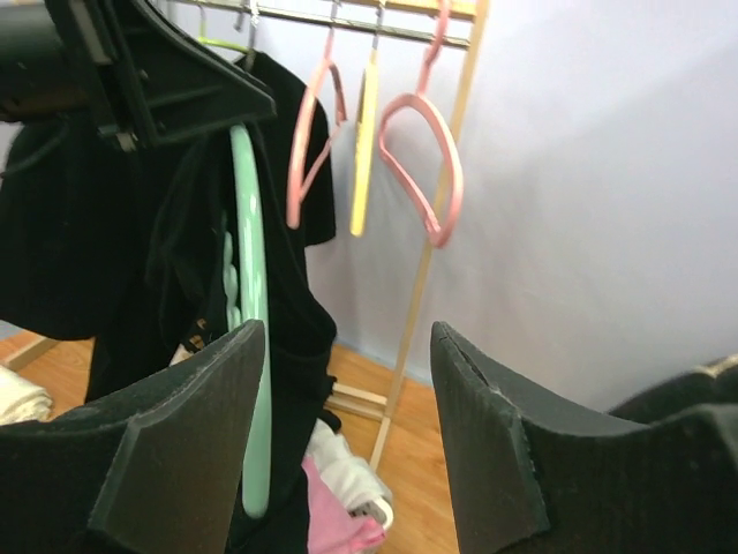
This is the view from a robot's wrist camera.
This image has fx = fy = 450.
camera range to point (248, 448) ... 20 cm
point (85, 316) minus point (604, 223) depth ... -9 cm
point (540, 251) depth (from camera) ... 69 cm
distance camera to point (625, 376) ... 69 cm
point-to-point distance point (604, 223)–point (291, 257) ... 49 cm
